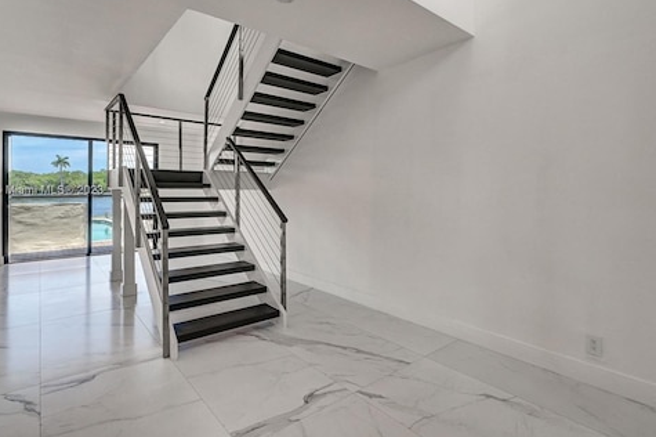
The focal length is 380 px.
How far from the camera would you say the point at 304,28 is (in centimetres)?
287

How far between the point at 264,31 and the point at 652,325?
3.38 meters

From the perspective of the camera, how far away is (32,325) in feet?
12.9

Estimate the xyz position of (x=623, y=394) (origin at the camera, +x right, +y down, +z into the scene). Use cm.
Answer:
(187, 111, 227)

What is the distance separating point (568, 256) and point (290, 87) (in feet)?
10.4

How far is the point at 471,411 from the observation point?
86.6 inches

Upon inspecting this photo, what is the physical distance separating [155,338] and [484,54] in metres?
3.67

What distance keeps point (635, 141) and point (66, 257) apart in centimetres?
844

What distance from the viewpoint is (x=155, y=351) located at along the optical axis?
3236 mm

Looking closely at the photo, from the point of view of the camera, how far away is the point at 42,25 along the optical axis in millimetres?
3114

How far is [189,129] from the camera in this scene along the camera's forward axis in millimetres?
8239

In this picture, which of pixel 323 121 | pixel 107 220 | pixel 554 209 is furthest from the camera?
pixel 107 220

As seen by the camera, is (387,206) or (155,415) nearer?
(155,415)

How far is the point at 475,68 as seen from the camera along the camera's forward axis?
2.95 m

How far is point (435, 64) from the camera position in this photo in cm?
327

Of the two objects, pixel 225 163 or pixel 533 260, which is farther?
pixel 225 163

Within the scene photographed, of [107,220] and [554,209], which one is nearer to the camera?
[554,209]

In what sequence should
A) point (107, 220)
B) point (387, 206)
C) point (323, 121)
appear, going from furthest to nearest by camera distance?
point (107, 220) → point (323, 121) → point (387, 206)

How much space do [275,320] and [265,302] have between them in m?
0.21

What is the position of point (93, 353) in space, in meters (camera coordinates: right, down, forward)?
(-1.79, 1.03, 3.24)

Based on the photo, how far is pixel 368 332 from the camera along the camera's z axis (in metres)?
3.50

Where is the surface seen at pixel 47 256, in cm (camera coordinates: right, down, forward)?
(-493, 63, 740)

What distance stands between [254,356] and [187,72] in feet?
17.3
